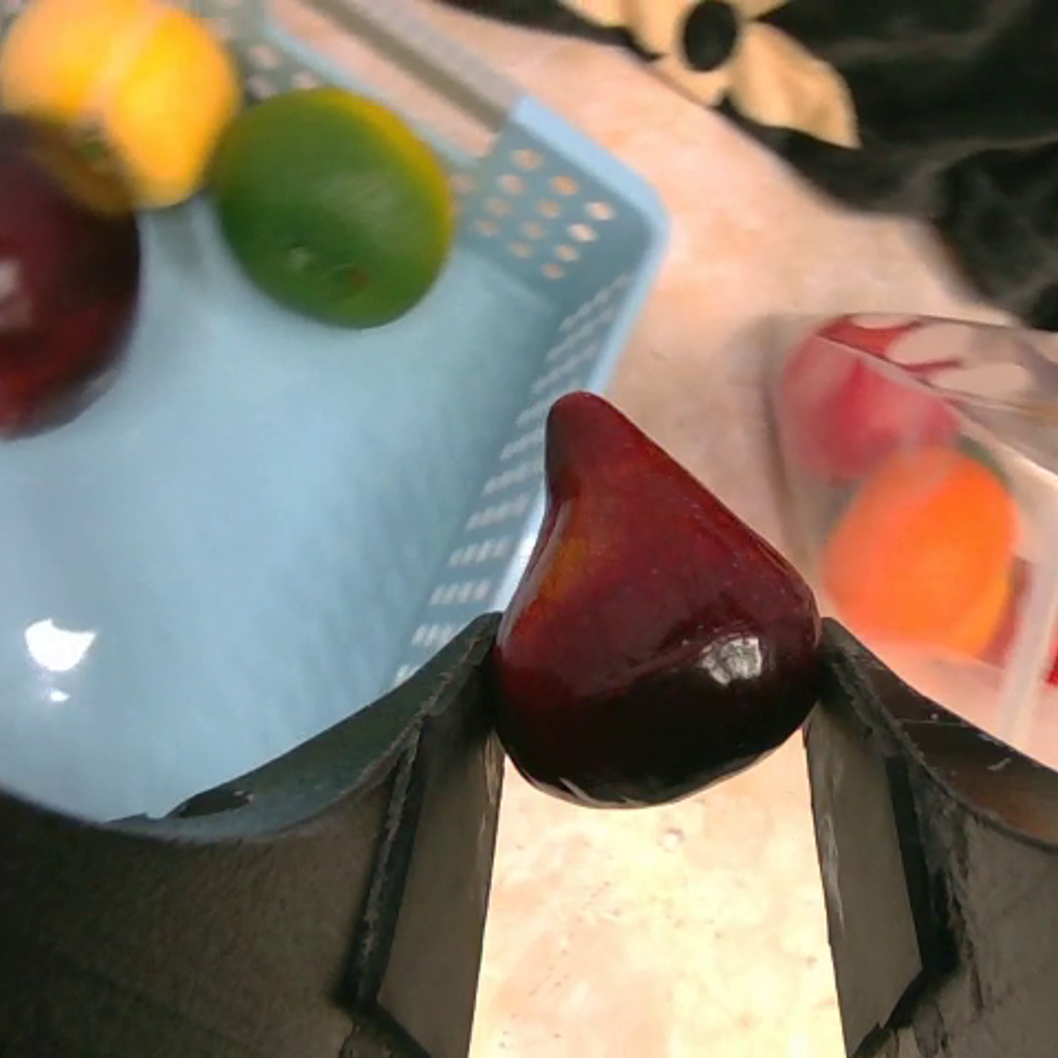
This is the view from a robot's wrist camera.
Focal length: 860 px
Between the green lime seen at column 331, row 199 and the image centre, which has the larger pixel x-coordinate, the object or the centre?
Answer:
the centre
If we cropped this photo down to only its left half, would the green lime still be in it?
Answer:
yes
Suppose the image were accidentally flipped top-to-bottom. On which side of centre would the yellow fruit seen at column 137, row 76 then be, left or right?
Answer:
left
